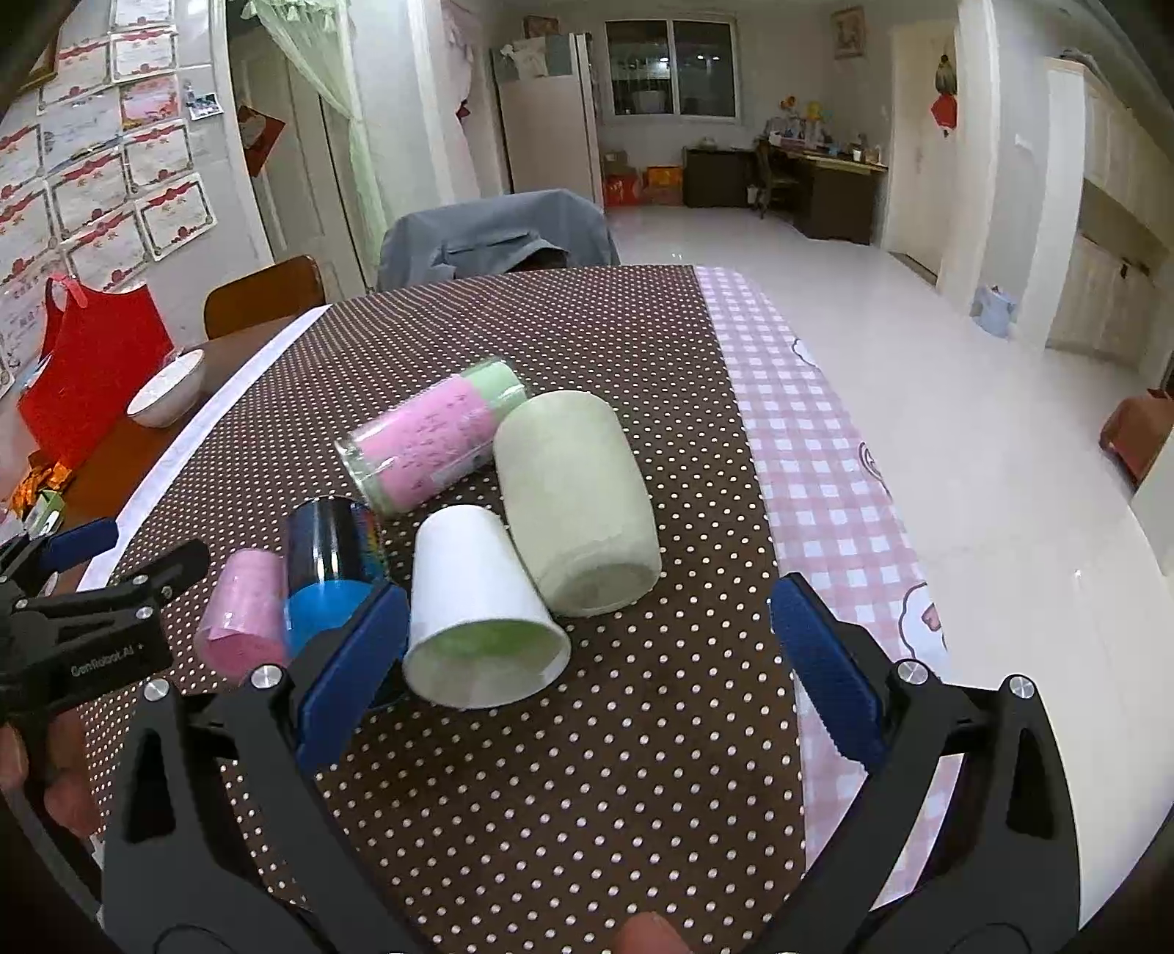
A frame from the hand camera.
Query: From this camera angle, which side of the black-and-blue cup near x=334, y=580 should you search to find the pale green cup near x=576, y=506: left or right?
Result: right
Query: In Hebrew reading order, which of the pale green cup near x=576, y=506 or the black-and-blue cup near x=334, y=580 would be read last?
Result: the black-and-blue cup
